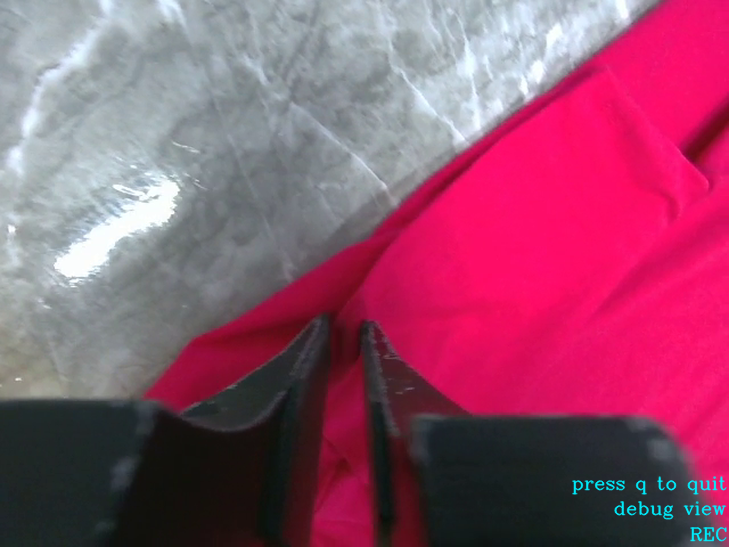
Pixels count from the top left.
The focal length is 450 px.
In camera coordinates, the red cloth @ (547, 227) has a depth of 179 mm.
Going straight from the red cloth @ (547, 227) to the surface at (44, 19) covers 180 mm.
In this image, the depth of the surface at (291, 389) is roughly 87 mm.
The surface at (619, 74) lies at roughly 176 mm from the camera.
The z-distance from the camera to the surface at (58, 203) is 133 mm.
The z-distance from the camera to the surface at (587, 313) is 193 mm.
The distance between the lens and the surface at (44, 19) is 122 mm.
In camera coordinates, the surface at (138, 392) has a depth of 152 mm.
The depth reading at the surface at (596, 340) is 202 mm.
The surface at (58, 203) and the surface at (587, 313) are 202 mm apart.
